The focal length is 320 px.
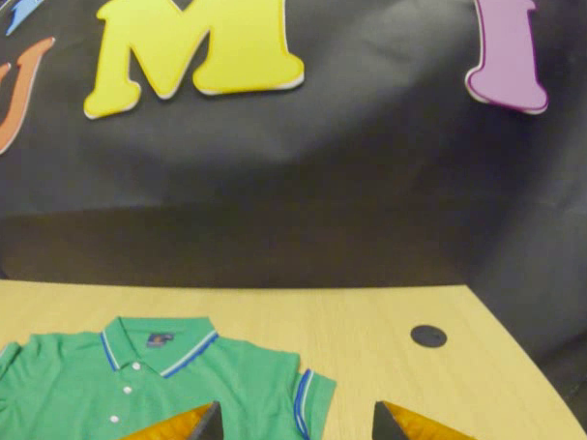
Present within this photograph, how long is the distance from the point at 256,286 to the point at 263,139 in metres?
0.275

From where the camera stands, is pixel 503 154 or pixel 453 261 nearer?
pixel 503 154

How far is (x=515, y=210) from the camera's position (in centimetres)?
41.6

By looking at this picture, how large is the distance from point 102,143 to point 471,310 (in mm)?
663

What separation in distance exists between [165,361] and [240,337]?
108mm

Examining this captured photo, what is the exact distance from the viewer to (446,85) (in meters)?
0.345

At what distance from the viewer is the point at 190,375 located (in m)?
0.298

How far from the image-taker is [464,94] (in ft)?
1.136

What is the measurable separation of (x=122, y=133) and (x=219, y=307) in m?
0.341

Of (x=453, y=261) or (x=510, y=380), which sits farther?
(x=453, y=261)

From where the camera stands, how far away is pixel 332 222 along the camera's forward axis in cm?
44.6

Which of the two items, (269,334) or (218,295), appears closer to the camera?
(269,334)

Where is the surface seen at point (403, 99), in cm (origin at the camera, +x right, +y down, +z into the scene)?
(14.0, -18.6, 36.0)

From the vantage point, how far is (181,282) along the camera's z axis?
0.504 m

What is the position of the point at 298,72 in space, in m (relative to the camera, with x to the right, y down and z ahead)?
(0.005, -0.222, 0.362)

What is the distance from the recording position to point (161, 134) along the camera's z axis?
15.56 inches

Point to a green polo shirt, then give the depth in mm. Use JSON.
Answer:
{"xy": [135, 391], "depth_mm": 264}

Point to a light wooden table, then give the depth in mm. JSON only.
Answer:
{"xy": [377, 371], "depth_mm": 315}

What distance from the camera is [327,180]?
41.3cm
